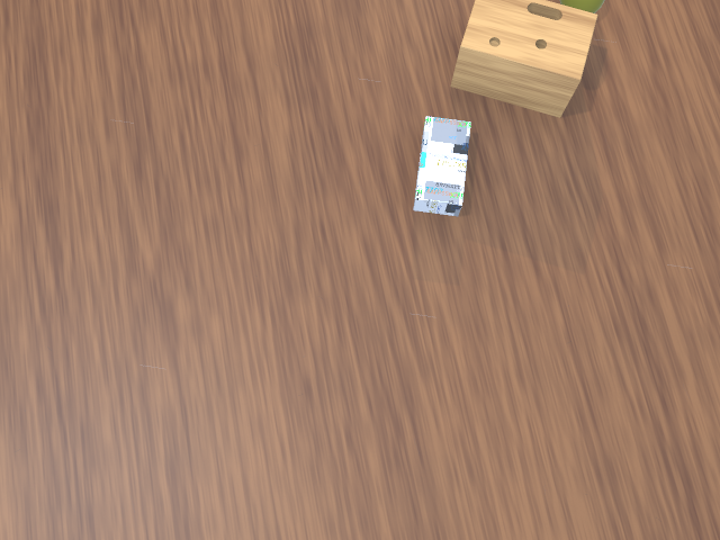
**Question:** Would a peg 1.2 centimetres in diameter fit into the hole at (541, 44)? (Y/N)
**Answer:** N.

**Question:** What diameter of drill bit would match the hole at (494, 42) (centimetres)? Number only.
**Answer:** 0.8

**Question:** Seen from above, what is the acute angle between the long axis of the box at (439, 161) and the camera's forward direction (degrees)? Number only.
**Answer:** 4

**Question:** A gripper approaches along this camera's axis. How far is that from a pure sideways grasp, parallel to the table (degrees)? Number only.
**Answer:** 73

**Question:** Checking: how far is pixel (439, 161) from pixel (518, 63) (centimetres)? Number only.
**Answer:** 8.8

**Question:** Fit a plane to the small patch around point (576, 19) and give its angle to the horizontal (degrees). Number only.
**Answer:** 0

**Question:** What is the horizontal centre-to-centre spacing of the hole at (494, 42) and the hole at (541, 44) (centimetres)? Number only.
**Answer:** 3.3

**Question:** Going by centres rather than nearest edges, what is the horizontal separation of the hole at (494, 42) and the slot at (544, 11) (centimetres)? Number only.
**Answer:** 4.6

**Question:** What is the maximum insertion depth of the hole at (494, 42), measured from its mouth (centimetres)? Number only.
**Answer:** 0.4

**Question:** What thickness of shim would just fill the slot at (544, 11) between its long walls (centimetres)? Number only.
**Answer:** 1.0

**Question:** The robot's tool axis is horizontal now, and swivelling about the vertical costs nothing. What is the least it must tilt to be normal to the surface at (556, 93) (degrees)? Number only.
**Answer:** 0

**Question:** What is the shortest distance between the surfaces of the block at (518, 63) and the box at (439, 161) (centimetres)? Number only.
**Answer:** 3.7

